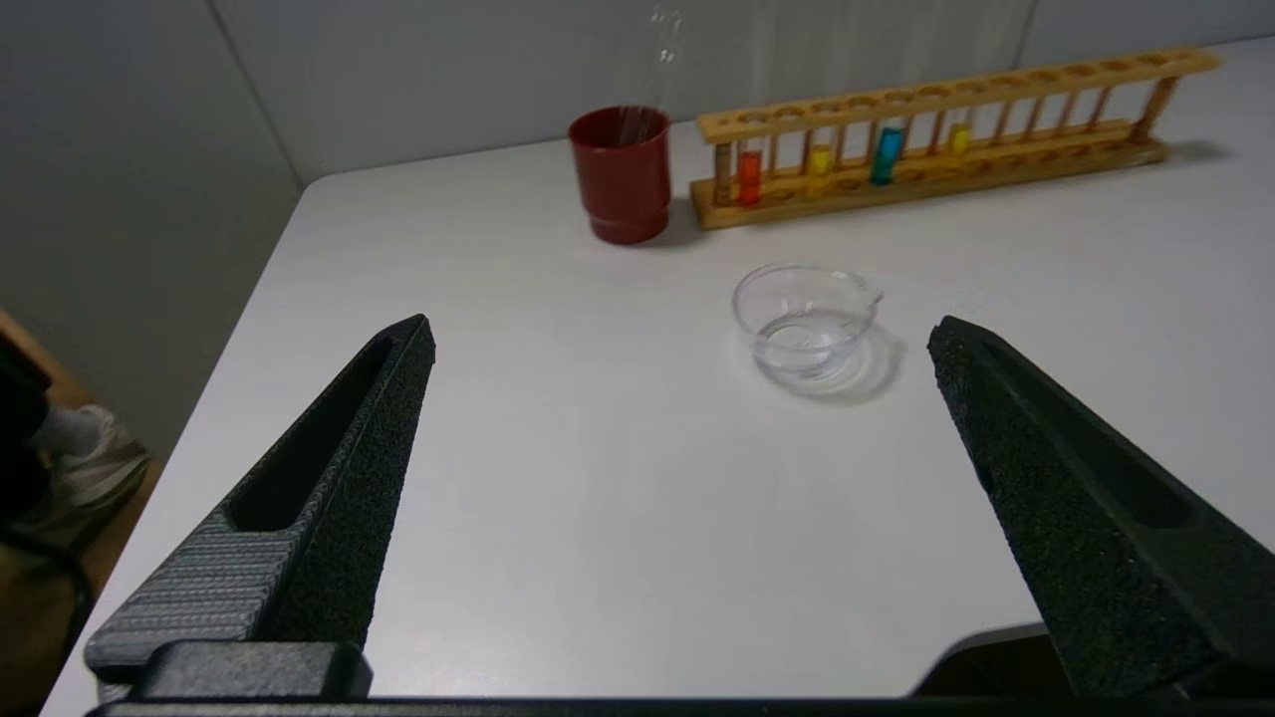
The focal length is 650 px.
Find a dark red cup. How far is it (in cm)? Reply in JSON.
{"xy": [622, 172], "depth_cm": 49.2}
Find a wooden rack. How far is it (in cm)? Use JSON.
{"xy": [1091, 142], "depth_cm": 55.2}
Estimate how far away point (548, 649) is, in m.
0.304
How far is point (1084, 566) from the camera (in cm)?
7.9
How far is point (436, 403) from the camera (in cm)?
43.0
